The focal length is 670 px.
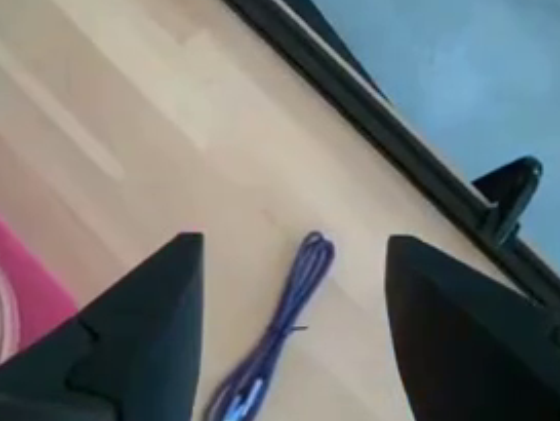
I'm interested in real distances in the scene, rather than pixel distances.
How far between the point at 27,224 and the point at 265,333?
0.564 ft

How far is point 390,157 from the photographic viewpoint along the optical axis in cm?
50.9

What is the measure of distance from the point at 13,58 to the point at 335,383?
1.028 feet

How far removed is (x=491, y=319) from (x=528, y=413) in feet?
0.039

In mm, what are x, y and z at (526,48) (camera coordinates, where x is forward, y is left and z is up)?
(1649, -605, 401)

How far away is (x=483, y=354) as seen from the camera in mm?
77

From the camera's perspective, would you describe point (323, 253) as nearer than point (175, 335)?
No

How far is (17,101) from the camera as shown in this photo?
1.446 feet

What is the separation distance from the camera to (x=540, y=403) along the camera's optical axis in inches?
2.62

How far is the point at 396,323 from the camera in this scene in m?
0.105

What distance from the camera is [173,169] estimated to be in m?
0.462

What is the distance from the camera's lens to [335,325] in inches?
18.59

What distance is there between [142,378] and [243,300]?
39.4 centimetres

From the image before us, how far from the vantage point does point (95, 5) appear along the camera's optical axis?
0.470 metres

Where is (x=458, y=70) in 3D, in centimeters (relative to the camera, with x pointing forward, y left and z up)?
(157.7, -41.9, 33.1)

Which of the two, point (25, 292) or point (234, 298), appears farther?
point (234, 298)

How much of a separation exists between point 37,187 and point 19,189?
12mm

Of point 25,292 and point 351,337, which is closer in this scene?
point 25,292

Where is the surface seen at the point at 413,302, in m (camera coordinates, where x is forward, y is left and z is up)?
(0.097, -0.019, -0.013)

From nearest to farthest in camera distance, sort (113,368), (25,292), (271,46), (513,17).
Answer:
(113,368) → (25,292) → (271,46) → (513,17)

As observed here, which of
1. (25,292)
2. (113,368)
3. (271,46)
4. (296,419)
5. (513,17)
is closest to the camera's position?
(113,368)

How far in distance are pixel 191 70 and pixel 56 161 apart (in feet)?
0.386

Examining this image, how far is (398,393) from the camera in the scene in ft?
1.558
